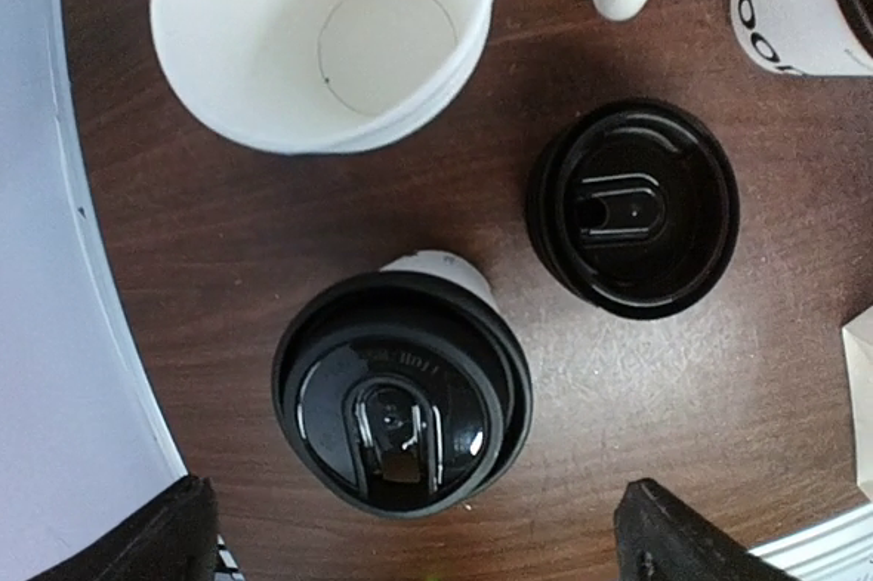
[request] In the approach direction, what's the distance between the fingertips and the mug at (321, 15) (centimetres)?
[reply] Around 16.3 cm.
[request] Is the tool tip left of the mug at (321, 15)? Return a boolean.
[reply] False
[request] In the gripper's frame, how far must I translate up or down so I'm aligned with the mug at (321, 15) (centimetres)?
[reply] 10.1 cm up.
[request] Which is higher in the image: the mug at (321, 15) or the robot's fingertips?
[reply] The mug at (321, 15).
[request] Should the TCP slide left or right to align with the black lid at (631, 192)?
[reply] Right.
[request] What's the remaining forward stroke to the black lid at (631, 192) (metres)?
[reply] Around 0.127 m.
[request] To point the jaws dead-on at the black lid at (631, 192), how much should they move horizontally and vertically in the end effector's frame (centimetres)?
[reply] 9.0 cm to the right and 3.0 cm up.
